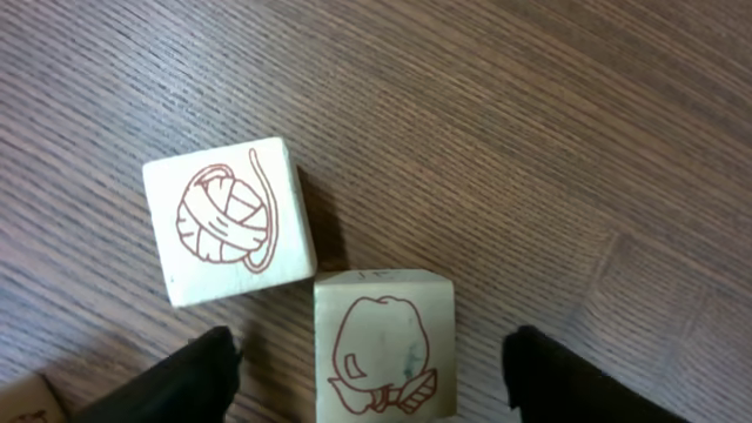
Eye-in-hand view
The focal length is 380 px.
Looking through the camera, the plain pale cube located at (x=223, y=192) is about 3 inches away.
